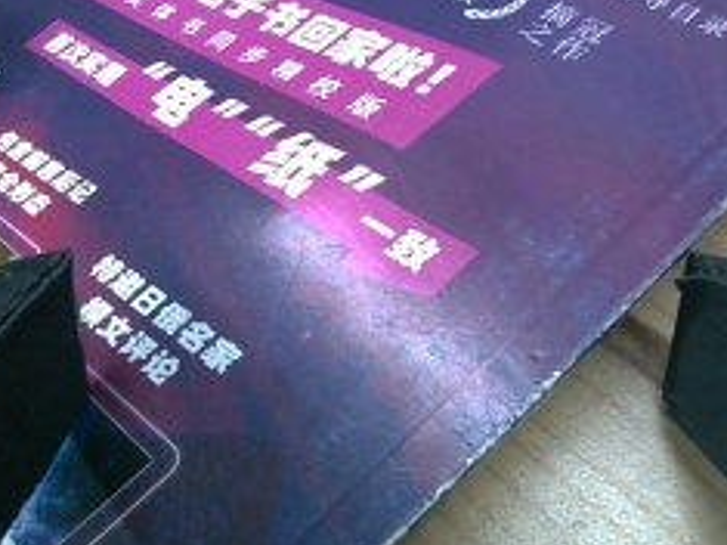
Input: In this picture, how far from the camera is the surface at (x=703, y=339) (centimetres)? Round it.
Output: 8
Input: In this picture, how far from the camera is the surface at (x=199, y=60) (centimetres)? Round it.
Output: 13
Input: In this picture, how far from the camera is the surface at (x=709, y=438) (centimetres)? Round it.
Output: 8
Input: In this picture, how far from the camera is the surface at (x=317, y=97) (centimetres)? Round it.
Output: 12
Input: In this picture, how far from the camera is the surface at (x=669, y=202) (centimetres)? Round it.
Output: 9
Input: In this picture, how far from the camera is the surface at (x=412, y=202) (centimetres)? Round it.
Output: 10
